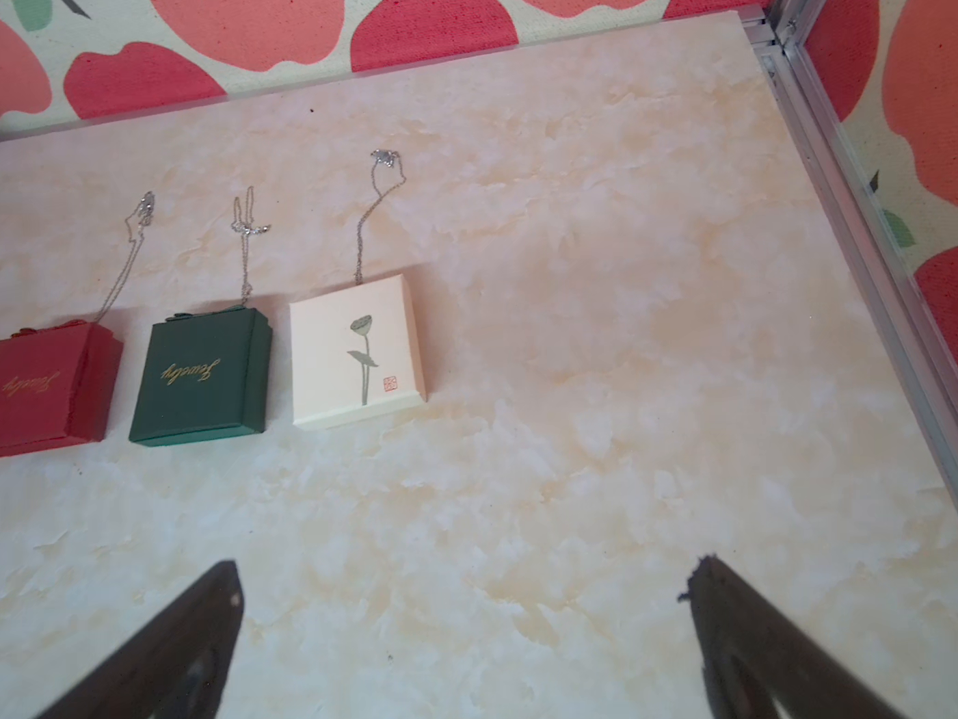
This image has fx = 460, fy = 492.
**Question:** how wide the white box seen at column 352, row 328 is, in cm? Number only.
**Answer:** 9.0

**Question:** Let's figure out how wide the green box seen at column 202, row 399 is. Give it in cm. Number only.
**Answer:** 9.0

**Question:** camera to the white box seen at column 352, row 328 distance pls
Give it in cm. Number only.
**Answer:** 32.9

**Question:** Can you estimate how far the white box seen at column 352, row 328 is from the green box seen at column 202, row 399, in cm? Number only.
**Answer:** 11.5

